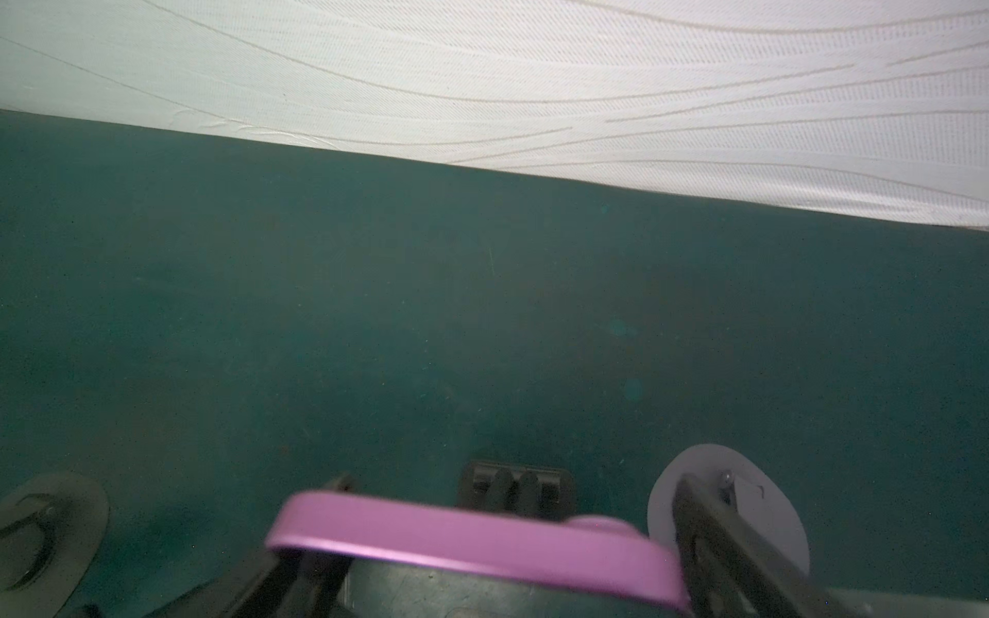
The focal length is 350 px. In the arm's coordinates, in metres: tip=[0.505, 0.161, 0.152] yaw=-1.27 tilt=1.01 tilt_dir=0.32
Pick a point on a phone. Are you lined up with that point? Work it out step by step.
Phone: at (470, 539)
Where the gripper would land if lowered vertically: (509, 496)
Gap right in the picture ≈ -0.005 m
Gap up in the picture ≈ -0.008 m
Picture right, in the arm's axes = (cos(yaw), sin(yaw)) = (cos(-1.27), sin(-1.27)) = (0.296, -0.955)
Picture up, in the arm's axes = (-sin(yaw), cos(yaw)) = (0.955, 0.296)
Move = gap right * picture right + gap up * picture up = -0.005 * (0.296, -0.955) + (-0.008) * (0.955, 0.296) = (-0.009, 0.002) m
Goal = tip + move = (0.505, 0.161) + (-0.009, 0.002) = (0.496, 0.163) m
Length of the move = sqrt((-0.009)^2 + 0.002^2) = 0.009 m
Lined up (within 0.02 m)? 0.009 < 0.02, so yes
